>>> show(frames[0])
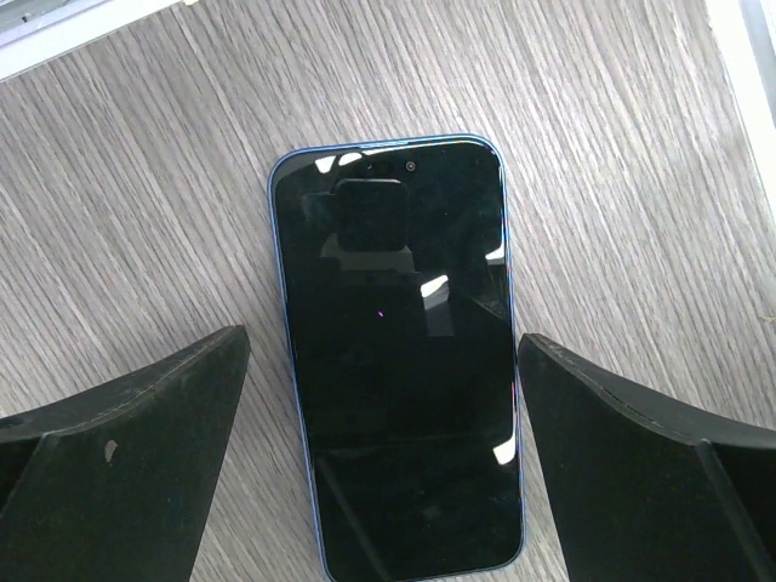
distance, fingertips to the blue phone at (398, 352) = 0.9 cm
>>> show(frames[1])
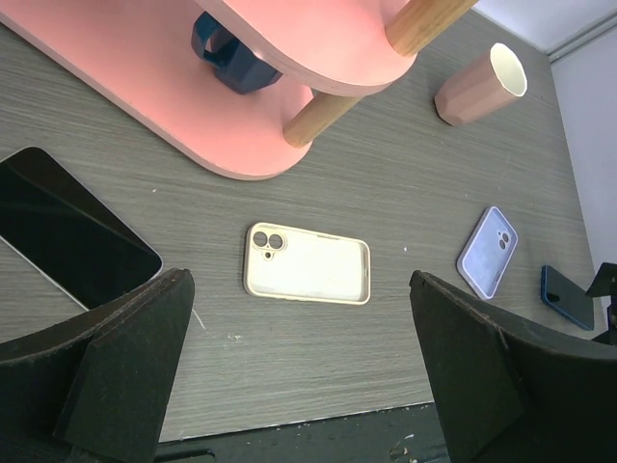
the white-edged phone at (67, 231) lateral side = left
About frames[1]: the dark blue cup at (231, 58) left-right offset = left: 6.4 cm
